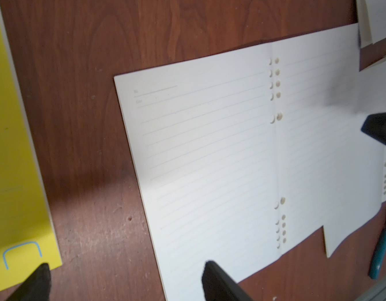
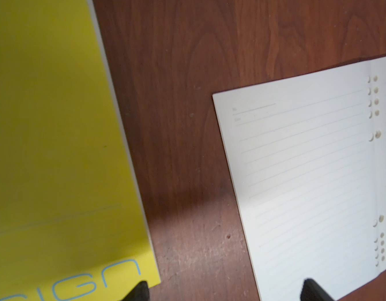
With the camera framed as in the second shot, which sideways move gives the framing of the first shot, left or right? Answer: right
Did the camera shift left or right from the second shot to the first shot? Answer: right
